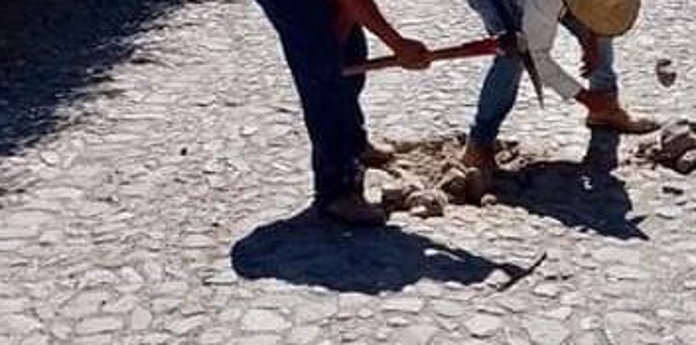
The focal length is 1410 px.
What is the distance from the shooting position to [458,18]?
30.9ft

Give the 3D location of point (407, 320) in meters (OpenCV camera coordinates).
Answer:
(0.19, 0.49, 4.62)

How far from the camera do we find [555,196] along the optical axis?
5867 millimetres

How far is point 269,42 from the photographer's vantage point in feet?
29.3

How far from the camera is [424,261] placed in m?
5.13

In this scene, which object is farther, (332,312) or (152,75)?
(152,75)

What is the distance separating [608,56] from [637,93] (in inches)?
38.6

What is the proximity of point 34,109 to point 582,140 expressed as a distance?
2913mm

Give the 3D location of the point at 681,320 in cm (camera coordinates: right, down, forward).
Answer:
(111, 49, 464)

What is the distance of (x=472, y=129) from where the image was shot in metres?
6.11

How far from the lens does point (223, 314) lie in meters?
4.76

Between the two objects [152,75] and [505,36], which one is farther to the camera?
[152,75]

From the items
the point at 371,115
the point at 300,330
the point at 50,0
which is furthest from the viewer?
the point at 50,0

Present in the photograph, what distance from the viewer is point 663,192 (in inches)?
230

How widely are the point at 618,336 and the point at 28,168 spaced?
307 centimetres

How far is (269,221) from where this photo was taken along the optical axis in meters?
5.64

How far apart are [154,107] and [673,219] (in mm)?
3087

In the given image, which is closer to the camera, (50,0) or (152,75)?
(152,75)

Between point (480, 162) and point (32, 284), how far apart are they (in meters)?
1.98

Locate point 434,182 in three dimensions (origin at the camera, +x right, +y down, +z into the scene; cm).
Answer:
(37, 4, 603)

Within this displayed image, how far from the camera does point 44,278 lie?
515 centimetres

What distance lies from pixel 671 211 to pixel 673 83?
2074mm

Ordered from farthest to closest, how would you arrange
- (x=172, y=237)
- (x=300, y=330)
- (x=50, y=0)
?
(x=50, y=0), (x=172, y=237), (x=300, y=330)
